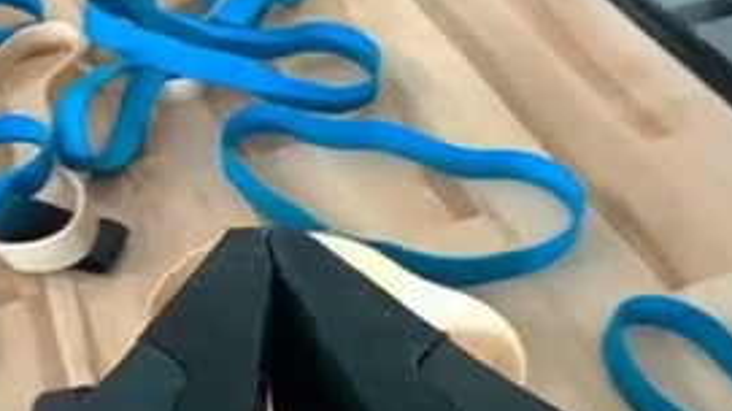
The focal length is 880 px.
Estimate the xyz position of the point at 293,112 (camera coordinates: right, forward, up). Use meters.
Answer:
(-0.033, 0.390, 0.042)

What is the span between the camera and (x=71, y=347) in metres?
0.31

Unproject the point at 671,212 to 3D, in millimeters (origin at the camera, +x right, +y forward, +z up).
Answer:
(119, 382, -1)

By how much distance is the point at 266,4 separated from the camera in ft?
1.44

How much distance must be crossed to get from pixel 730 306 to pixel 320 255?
0.949ft

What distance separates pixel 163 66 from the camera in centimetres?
38.5

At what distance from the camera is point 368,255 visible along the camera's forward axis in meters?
0.33

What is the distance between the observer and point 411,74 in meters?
0.43

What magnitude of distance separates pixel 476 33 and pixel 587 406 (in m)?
0.20

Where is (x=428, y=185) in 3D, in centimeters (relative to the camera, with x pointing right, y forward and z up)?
(2.4, 37.9, 0.9)

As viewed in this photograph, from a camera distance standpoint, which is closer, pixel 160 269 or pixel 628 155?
pixel 160 269

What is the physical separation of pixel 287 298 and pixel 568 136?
1.101ft

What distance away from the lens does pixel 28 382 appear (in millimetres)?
297

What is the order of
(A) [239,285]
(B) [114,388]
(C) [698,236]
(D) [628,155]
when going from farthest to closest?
(D) [628,155]
(C) [698,236]
(A) [239,285]
(B) [114,388]

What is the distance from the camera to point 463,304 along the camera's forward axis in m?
0.31

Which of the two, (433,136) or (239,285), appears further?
(433,136)

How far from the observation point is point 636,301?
0.34 metres

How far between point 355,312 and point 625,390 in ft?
0.84

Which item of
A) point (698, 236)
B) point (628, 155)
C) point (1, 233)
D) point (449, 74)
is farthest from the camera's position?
point (449, 74)

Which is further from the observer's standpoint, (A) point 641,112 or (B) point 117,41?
(A) point 641,112

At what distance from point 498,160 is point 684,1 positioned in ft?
5.86

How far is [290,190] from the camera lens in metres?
0.37

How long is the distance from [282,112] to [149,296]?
107 mm
